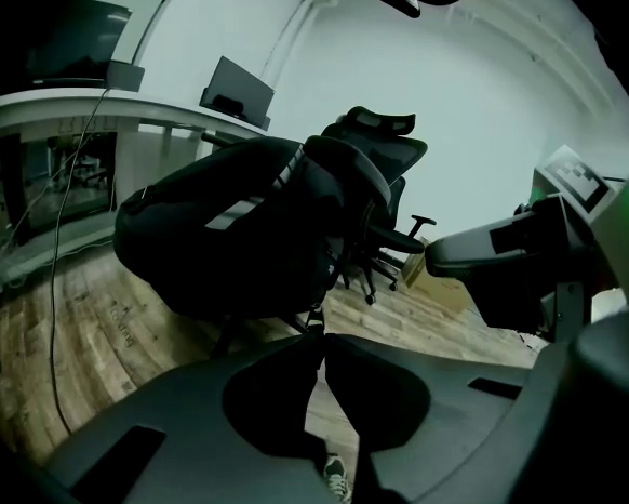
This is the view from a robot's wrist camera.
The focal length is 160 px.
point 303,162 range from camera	399 mm
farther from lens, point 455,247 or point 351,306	point 351,306
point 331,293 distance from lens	1046 mm
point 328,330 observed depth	774 mm
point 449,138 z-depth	1161 mm
